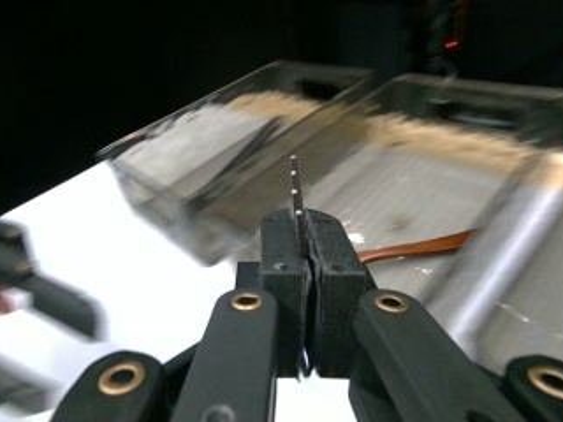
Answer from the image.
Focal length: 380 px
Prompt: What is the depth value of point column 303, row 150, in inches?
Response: 14.1

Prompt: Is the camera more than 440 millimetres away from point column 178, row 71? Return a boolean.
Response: true

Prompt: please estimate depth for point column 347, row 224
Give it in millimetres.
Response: 344

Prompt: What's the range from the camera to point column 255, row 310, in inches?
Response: 2.6

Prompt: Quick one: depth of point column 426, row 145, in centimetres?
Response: 40.9

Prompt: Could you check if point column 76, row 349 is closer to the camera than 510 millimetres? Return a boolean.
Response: true

